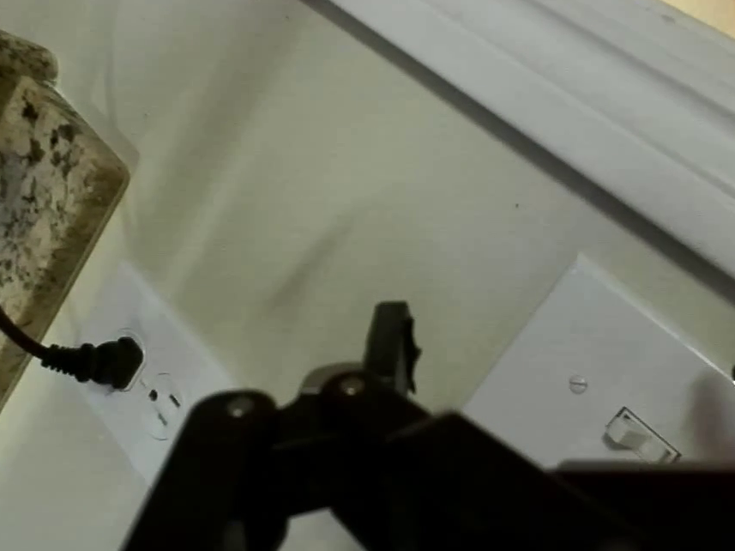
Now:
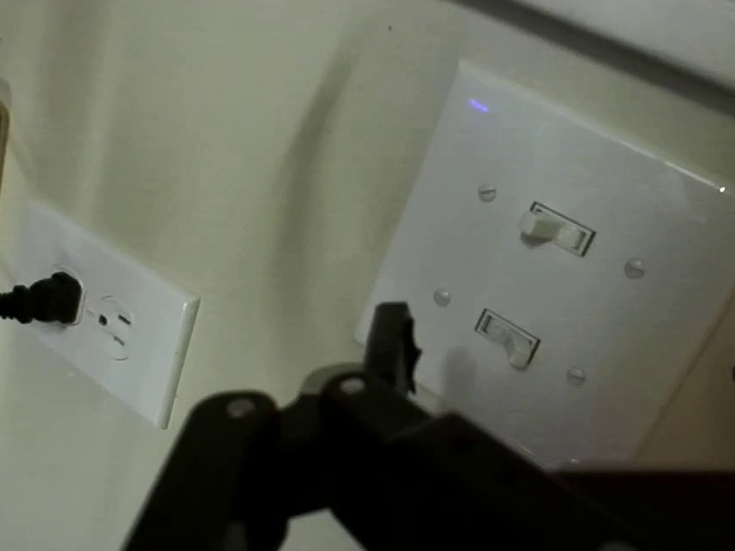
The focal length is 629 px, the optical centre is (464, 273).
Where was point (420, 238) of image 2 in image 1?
[498, 408]
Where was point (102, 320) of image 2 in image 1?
[152, 395]
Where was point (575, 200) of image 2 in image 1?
[666, 417]
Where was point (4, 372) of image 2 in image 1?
[35, 415]
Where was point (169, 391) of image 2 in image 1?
hidden
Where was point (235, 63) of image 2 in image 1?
[360, 196]
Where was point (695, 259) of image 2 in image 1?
out of view
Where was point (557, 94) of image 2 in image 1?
[667, 311]
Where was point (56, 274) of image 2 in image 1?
[123, 338]
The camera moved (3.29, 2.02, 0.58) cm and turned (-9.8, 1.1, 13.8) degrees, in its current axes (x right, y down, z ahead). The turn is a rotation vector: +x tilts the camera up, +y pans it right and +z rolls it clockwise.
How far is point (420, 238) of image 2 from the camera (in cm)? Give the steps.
Match in image 1: (498, 408)
Lens distortion: small
Without the rotation = (498, 408) rotated by (9.8, -1.1, -13.8) degrees = (503, 289)
Disparity in x = 503 - 420 = 83 px
Pixels from centre = 503 - 464 = 39 px
Depth = (focal length × move right - pixels from centre × move ahead) / disparity = (629 × 3.29 - 39 × 0.58) / 83 = (2069.41 - 22.62) / 83 = 2046.79 / 83 = 24.7 cm
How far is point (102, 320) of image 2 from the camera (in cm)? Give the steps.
Match in image 1: (152, 395)
Lens distortion: small
Without the rotation = (152, 395) rotated by (9.8, -1.1, -13.8) degrees = (171, 358)
Disparity in x = 171 - 102 = 69 px
Pixels from centre = 171 - 464 = -293 px
Depth = (focal length × move right - pixels from centre × move ahead) / disparity = (629 × 3.29 - (-293) × 0.58) / 69 = (2069.41 - (-169.94)) / 69 = 2239.35 / 69 = 32.5 cm
